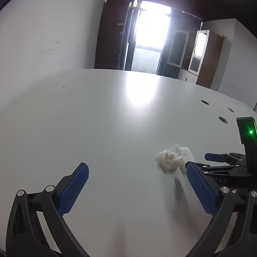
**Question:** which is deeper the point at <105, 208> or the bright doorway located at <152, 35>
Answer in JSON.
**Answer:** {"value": "bright doorway located at <152, 35>"}

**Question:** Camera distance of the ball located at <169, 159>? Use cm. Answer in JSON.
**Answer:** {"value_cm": 23.8}

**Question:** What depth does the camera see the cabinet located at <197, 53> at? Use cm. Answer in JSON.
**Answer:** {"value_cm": 195.2}

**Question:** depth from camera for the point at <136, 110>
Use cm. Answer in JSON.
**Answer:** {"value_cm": 42.5}

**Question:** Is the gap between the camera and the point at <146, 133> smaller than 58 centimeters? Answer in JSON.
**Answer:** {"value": true}

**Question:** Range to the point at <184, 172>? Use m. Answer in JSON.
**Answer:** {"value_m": 0.233}

